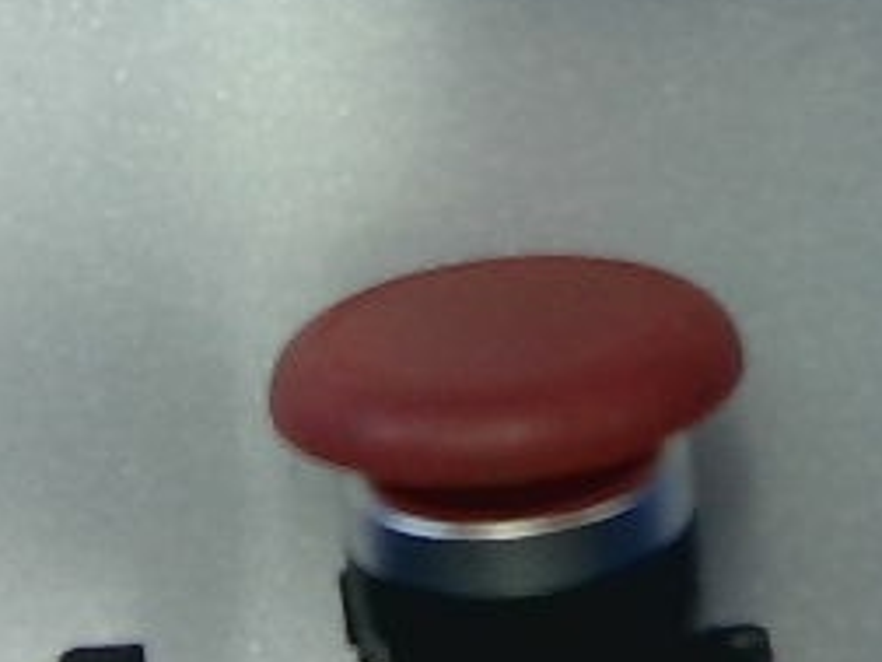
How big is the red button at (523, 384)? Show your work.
Physical size ≈ 3.8 cm
Opposite edges: (275, 410), (738, 363)
Apparent size = √((738 − 275)² + (410 − 363)²) = 465 px
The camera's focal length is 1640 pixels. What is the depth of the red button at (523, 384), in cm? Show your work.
Depth = focal length × physical size ÷ apparent size = 1640 × 3.8 ÷ 465 = 13.4 cm
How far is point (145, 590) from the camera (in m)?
0.160
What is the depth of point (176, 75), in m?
0.152
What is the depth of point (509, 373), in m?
0.130
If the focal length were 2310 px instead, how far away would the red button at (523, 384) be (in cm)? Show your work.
Depth = focal length × physical size ÷ apparent size = 2310 × 3.8 ÷ 465 = 18.9 cm
